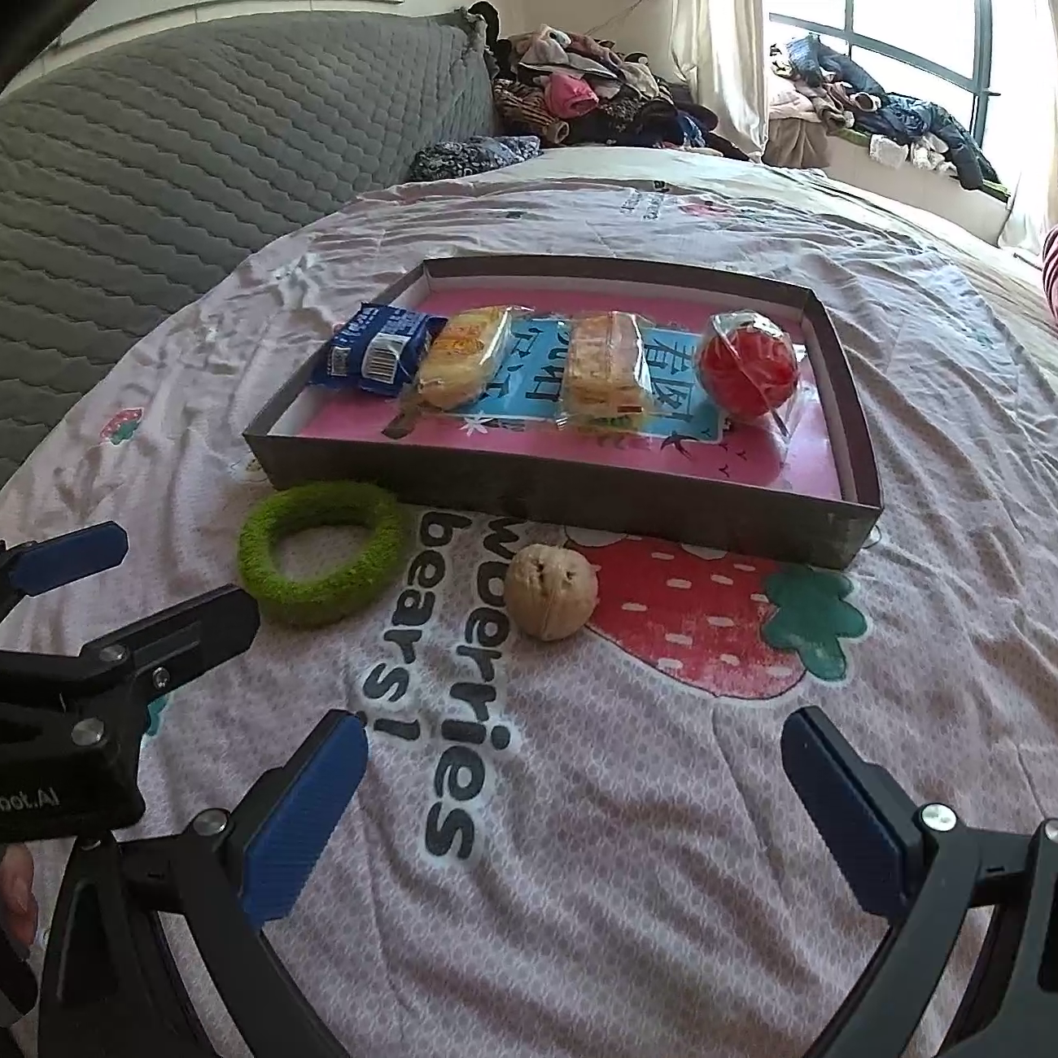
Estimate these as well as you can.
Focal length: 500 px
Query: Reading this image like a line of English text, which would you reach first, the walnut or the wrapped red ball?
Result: The walnut.
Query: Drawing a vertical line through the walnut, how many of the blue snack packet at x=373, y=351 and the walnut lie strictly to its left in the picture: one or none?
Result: One.
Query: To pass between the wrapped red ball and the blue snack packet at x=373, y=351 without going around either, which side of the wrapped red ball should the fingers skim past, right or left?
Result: Left.
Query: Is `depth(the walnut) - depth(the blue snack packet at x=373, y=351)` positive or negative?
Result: Negative.
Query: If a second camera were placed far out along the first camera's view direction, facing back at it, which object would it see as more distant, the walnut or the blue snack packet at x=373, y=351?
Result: The walnut.
